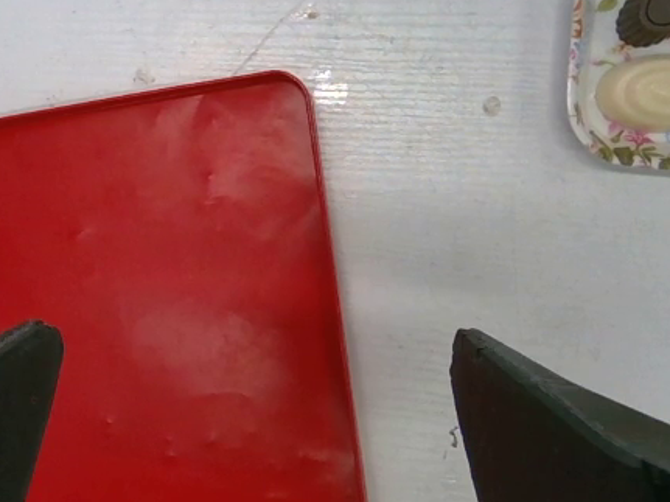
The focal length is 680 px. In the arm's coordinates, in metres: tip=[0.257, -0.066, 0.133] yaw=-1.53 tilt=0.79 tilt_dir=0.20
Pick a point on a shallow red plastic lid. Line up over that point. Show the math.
Shallow red plastic lid: pixel (120, 218)
Where the gripper would land: (311, 275)
Offset right in the picture ~ -0.080 m
Offset up in the picture ~ 0.022 m
Picture right, in the arm's axes = (cos(yaw), sin(yaw)) = (cos(-1.53), sin(-1.53)) = (0.041, -0.999)
Picture up, in the arm's axes = (-sin(yaw), cos(yaw)) = (0.999, 0.041)
Move = offset right * picture right + offset up * picture up = -0.080 * (0.041, -0.999) + 0.022 * (0.999, 0.041) = (0.019, 0.081) m
Target = tip + move = (0.257, -0.066) + (0.019, 0.081) = (0.276, 0.015) m
Distance to move = sqrt(0.019**2 + 0.081**2) = 0.083 m
Lined up before the move (within 0.02 m)? 0.083 >= 0.02, so no
